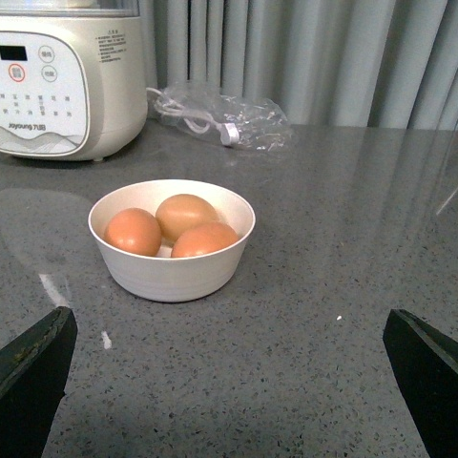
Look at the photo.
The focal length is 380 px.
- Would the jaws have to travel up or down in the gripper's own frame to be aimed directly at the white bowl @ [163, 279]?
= down
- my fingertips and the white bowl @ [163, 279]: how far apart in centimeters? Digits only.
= 14.1
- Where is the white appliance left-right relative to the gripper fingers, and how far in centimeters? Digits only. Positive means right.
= -16.0
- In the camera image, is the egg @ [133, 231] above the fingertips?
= yes
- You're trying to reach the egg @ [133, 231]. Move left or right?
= left
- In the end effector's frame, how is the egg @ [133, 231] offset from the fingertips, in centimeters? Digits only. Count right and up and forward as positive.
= (-5.0, -6.3, 15.7)
